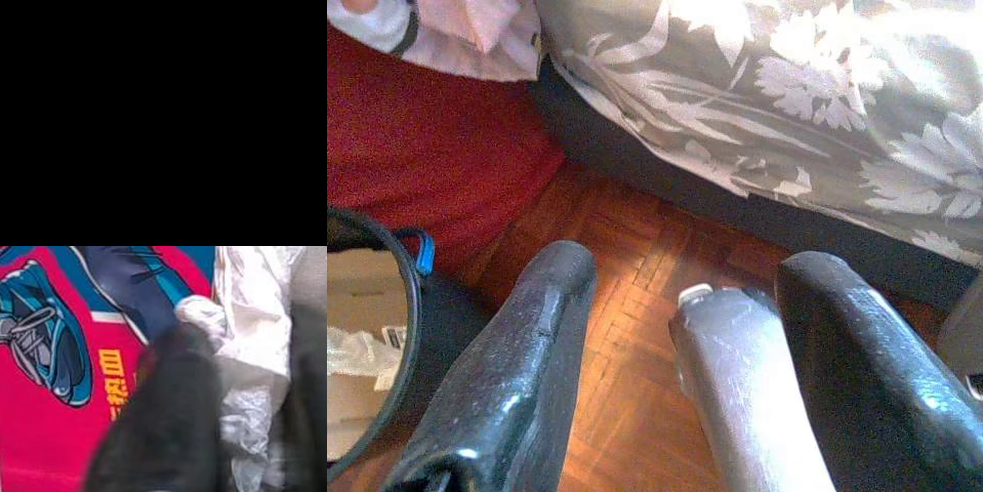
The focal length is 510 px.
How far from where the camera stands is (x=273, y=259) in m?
0.112

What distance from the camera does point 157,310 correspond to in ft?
0.371

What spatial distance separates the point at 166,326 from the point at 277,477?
0.040 metres

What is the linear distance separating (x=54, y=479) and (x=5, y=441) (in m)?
0.017

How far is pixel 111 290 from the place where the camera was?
0.392ft

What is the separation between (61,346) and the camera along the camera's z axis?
124 millimetres

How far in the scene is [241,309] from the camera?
0.111m

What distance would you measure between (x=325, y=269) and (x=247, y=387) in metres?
0.033

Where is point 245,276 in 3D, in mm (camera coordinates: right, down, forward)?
(18, -21, 112)

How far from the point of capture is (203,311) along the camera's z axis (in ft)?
0.381

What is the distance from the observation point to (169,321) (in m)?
0.111

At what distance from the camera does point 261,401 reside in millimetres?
100

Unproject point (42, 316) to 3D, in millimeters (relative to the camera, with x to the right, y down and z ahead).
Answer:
(-29, -12, 127)

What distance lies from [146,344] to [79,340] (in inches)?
0.71

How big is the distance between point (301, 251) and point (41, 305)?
6.3cm

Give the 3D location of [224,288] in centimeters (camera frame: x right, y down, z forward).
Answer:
(1.4, -1.8, 11.6)

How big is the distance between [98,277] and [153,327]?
19mm

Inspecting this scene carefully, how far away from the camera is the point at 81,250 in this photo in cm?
12.5
